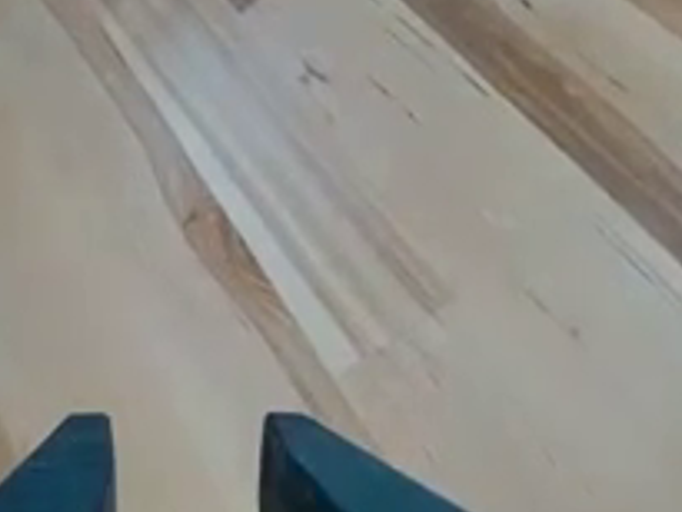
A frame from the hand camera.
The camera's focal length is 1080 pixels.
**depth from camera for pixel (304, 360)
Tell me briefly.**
About 317 millimeters from the camera.

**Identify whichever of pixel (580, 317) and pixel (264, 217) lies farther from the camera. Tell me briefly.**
pixel (264, 217)

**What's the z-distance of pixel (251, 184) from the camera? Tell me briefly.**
Its depth is about 360 millimeters.

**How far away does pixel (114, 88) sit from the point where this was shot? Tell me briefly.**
The camera is 411 millimeters from pixel (114, 88).

